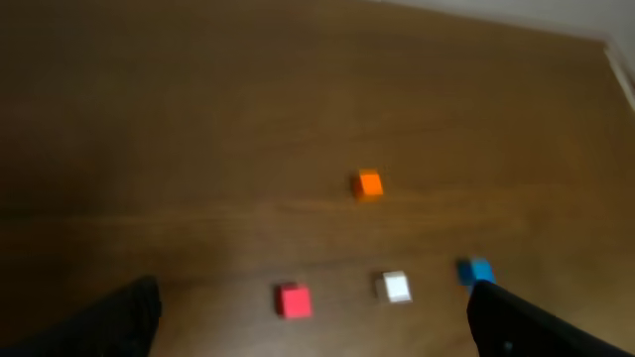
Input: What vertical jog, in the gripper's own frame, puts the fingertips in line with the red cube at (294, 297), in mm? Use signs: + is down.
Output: 166
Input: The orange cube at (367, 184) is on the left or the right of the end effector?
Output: right
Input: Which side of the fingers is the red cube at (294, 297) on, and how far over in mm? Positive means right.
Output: -26
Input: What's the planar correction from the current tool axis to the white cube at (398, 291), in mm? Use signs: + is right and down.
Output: (82, 187)
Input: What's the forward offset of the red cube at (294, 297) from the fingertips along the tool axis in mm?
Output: 154
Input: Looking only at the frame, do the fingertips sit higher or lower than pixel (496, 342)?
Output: higher
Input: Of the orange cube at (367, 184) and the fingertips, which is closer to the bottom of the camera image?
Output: the fingertips
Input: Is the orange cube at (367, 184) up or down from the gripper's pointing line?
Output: down
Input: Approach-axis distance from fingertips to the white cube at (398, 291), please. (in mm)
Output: 189
